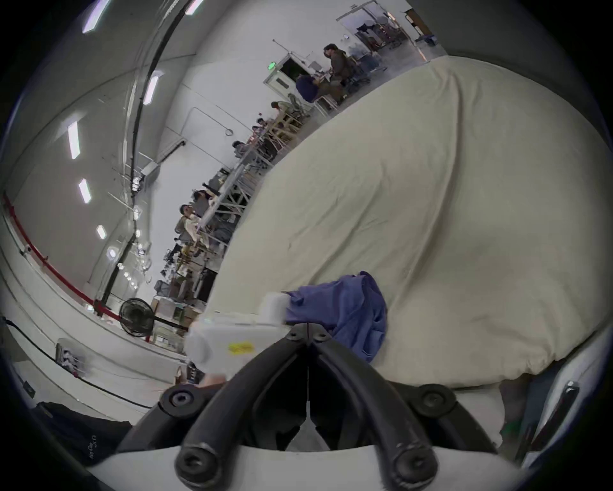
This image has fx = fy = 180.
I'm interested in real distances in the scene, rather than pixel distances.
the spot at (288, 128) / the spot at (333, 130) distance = 4.38 metres.
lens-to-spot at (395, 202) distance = 0.38 metres.
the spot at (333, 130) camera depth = 0.95 metres.
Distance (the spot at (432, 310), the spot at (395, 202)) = 0.25 metres.
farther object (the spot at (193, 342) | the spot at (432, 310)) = The spot at (432, 310).
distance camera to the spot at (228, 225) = 2.49 metres.
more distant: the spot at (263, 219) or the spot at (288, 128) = The spot at (288, 128).
